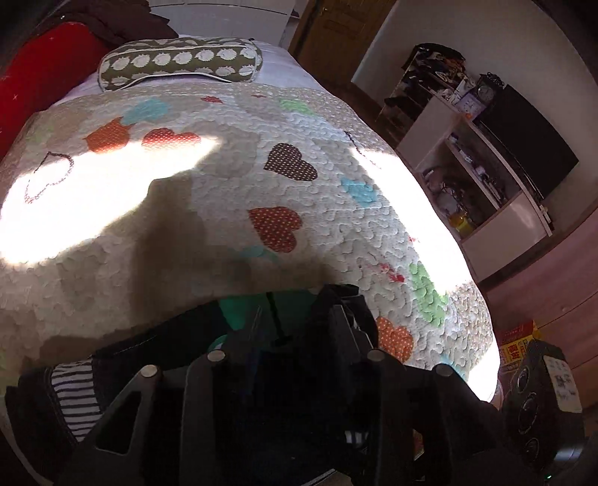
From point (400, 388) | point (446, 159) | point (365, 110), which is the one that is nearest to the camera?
point (400, 388)

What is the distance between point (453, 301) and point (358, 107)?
8.333 ft

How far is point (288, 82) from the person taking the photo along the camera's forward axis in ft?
1.701

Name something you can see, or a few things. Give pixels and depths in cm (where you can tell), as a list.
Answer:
- quilt (209,232): 21.2 cm
- cushion (40,71)
- bolster pillow (179,64)

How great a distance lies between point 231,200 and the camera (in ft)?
0.791

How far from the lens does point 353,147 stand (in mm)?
382

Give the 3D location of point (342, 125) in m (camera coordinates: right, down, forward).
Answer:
(0.097, -0.267, 0.427)

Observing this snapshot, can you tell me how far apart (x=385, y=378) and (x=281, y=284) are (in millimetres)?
155

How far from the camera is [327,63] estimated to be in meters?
2.091

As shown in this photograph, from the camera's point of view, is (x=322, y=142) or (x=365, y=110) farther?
(x=365, y=110)

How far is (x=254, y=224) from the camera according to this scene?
0.235m

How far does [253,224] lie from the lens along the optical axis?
235 millimetres

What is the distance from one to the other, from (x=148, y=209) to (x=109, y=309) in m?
0.109

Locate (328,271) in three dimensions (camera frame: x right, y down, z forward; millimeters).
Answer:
(32, 20, 234)

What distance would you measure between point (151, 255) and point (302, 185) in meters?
0.199

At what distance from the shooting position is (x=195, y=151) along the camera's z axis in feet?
0.852

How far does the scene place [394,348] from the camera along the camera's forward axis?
21.1 centimetres

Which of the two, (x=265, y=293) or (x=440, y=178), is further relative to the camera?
(x=440, y=178)
